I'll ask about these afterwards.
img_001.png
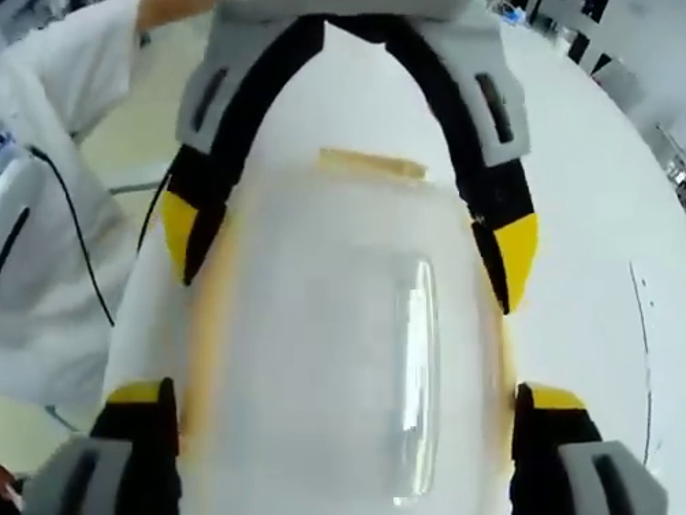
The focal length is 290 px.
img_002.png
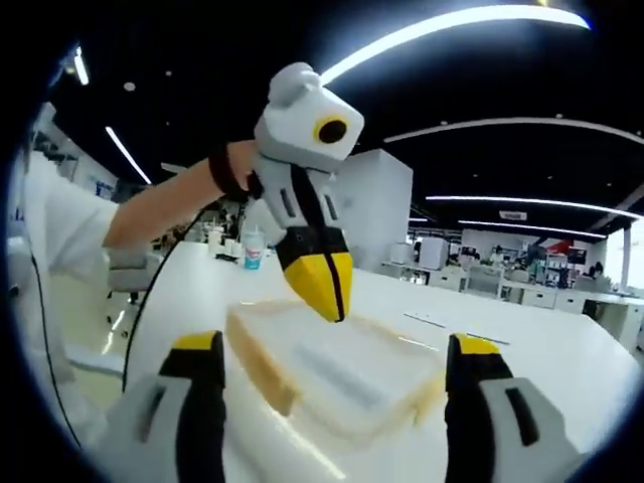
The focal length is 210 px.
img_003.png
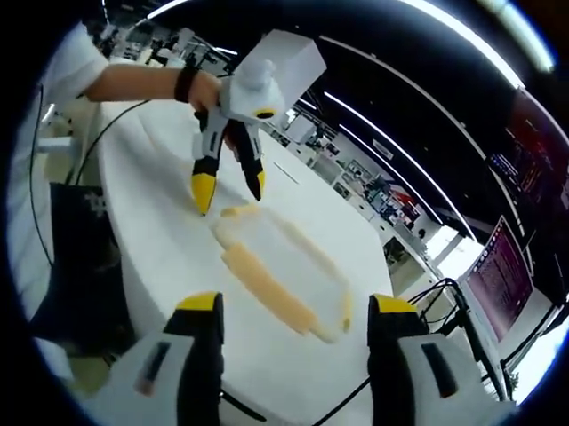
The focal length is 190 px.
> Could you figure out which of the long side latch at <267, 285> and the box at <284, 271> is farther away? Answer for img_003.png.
box
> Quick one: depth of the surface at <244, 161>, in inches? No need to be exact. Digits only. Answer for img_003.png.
11
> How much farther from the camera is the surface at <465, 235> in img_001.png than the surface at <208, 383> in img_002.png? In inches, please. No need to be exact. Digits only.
7
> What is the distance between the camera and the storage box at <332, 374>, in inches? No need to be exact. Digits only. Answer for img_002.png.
9
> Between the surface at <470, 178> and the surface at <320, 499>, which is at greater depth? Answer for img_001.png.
surface at <320, 499>
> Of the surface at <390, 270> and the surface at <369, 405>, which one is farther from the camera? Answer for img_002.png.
surface at <390, 270>
